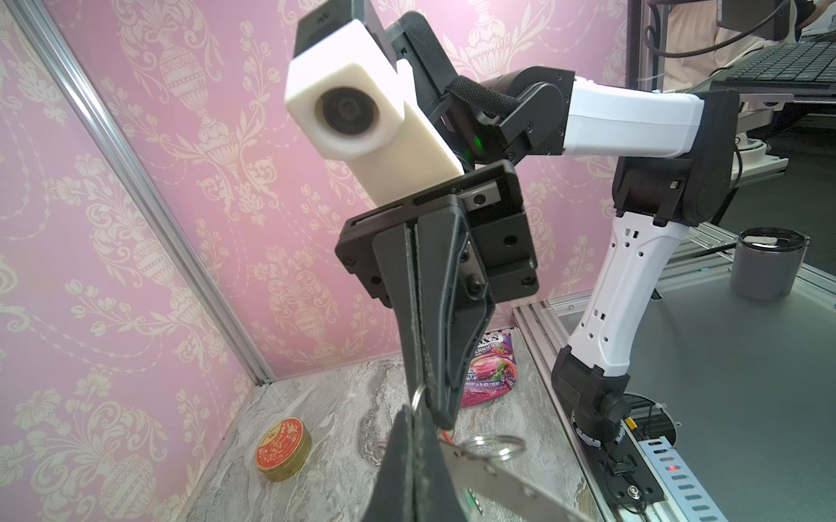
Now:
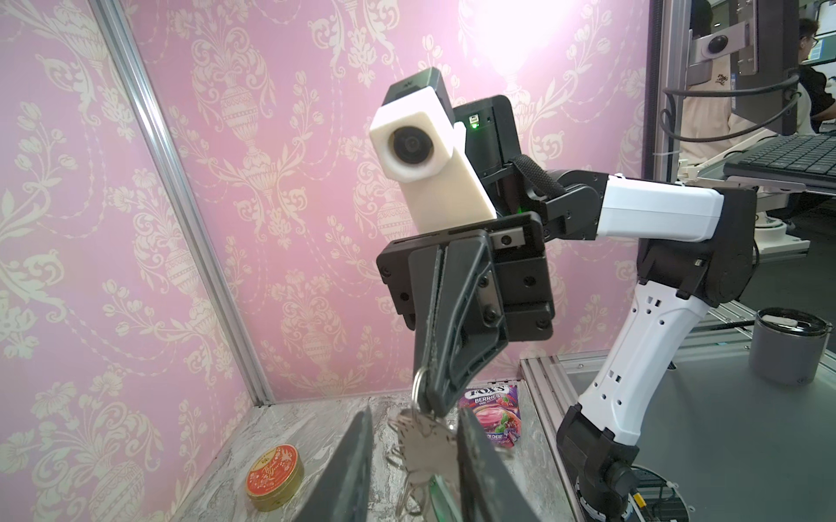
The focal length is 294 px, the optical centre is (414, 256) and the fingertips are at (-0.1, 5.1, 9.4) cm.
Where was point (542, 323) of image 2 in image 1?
[527, 280]
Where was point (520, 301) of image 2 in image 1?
[502, 261]
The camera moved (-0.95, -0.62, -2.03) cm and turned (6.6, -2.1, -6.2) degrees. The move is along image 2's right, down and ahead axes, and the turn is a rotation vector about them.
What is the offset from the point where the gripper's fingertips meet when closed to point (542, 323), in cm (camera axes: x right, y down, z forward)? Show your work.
Same point in image 1: (527, 280)
Lens distortion: small
Without the rotation = (527, 280) rotated by (-6.6, 2.1, 6.2) degrees = (537, 328)
Parallax in x = 537 - 542 = -5 px, too small to triangulate
Estimated depth: about 17.3 cm
Right of the camera: about 7.5 cm
Down from the camera: about 3.7 cm
From the fingertips = (right, down, depth) - fingertips = (7.5, 3.7, 17.3) - (-0.1, 5.1, 9.4) = (7.6, -1.4, 7.9) cm
Would closing now pinch that exact spot? no
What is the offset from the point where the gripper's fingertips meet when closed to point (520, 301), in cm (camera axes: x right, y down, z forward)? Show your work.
Same point in image 1: (502, 261)
Lens distortion: small, but non-square pixels can throw off triangulation
Estimated depth: about 17.6 cm
Right of the camera: about 6.4 cm
Down from the camera: about 2.5 cm
From the fingertips = (right, down, depth) - fingertips = (6.4, 2.5, 17.6) - (-0.1, 5.1, 9.4) = (6.5, -2.6, 8.2) cm
Would closing now pinch that exact spot? no
